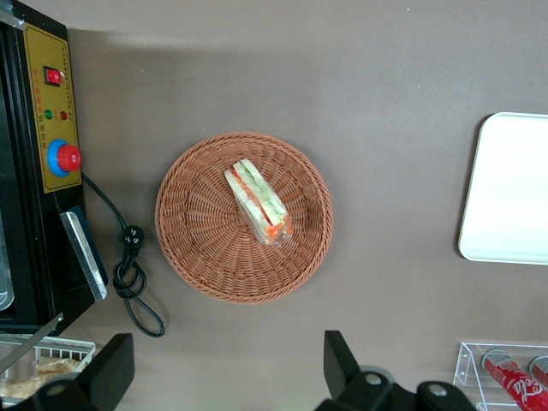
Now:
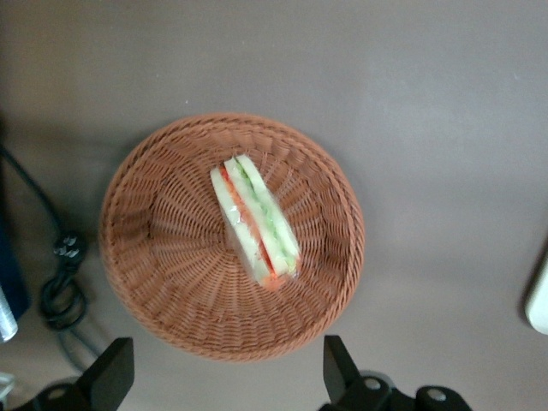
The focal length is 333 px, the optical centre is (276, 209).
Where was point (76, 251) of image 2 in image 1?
[137, 239]
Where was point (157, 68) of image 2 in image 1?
[182, 109]
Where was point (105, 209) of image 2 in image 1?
[158, 204]
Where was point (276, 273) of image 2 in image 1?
[274, 225]
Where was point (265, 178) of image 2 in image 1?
[261, 172]
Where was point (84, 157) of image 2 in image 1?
[137, 173]
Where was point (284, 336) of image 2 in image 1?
[287, 280]
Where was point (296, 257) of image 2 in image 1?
[286, 217]
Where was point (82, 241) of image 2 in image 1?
[141, 232]
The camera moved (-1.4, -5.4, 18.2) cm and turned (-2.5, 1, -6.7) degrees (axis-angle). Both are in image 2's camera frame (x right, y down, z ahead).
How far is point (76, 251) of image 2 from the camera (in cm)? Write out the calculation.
Match in image 1: (137, 239)
Lens distortion: small
Without the rotation = (137, 239) rotated by (2.5, -1, 6.7) degrees = (129, 208)
Disparity in x = 129 - 76 = 53 px
Pixels from centre = 129 - 276 = -147 px
Depth = (focal length * move right - pixels from centre * move ahead) / disparity = (333 * (-1.4) - (-147) * 18.2) / 53 = (-466.2 - (-2675.4)) / 53 = 2209.2 / 53 = 41.7 cm
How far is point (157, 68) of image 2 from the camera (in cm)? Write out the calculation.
Match in image 1: (182, 109)
Lens distortion: small
Without the rotation = (182, 109) rotated by (2.5, -1, 6.7) degrees = (188, 82)
Disparity in x = 188 - 157 = 31 px
Pixels from centre = 188 - 276 = -88 px
Depth = (focal length * move right - pixels from centre * move ahead) / disparity = (333 * (-1.4) - (-88) * 18.2) / 31 = (-466.2 - (-1601.6)) / 31 = 1135.4 / 31 = 36.6 cm
